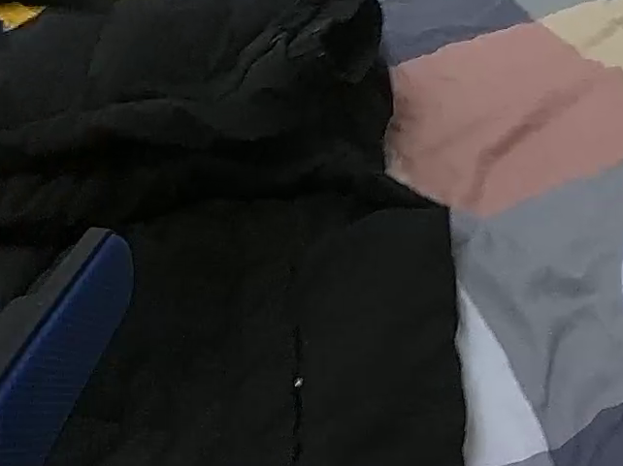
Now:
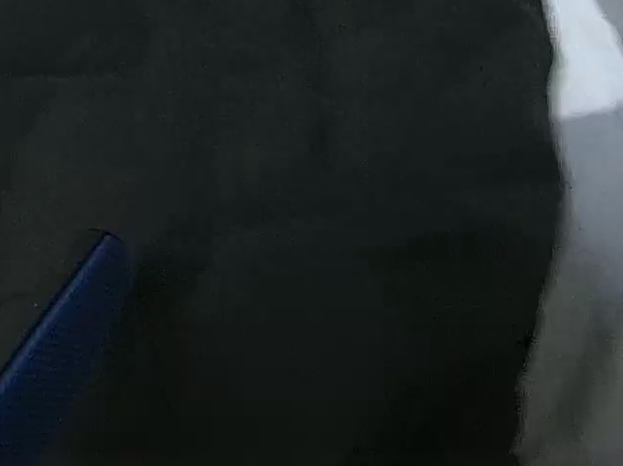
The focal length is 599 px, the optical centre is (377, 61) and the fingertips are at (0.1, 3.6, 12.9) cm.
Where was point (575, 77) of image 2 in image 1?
[493, 441]
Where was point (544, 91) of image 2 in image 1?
[462, 457]
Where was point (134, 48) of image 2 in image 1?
[169, 415]
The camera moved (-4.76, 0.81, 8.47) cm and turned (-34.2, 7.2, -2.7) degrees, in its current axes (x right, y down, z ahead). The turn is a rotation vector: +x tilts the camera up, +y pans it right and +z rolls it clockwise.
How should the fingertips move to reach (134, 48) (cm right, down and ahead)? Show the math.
Same point in image 1: (169, 415)
Lens distortion: too large to triangulate
Estimated depth ≈ 16.6 cm
Right of the camera ≈ -7.2 cm
Down from the camera ≈ -0.4 cm
From the fingertips = (right, down, depth) - fingertips = (-7.2, -0.4, 16.6) - (0.1, 3.6, 12.9) = (-7.3, -4.0, 3.7) cm
Between the fingers? no
